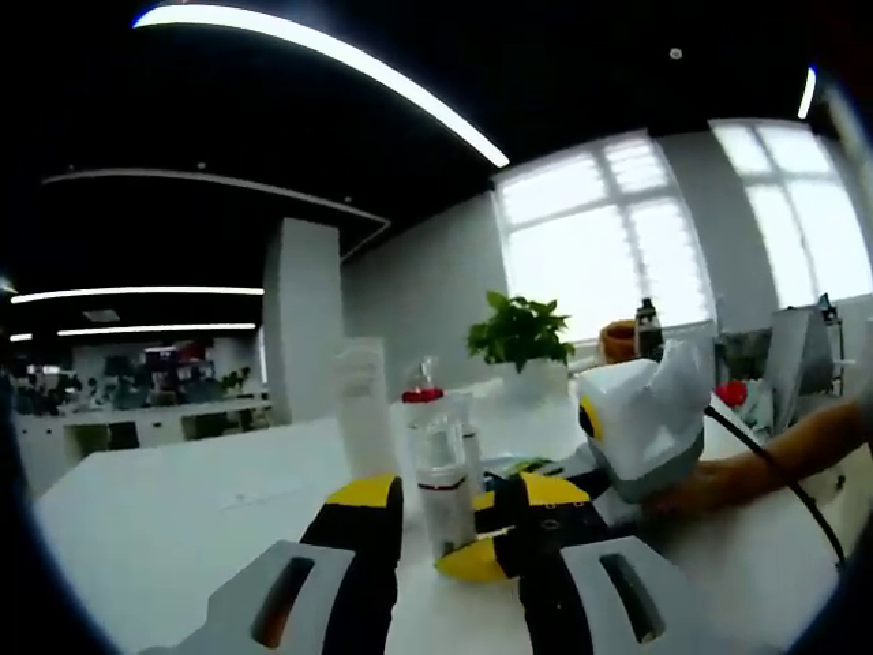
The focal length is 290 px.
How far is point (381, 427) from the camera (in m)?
0.25
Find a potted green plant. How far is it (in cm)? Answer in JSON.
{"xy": [520, 337], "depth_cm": 88.4}
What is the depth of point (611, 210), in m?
1.92
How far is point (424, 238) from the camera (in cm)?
299.7
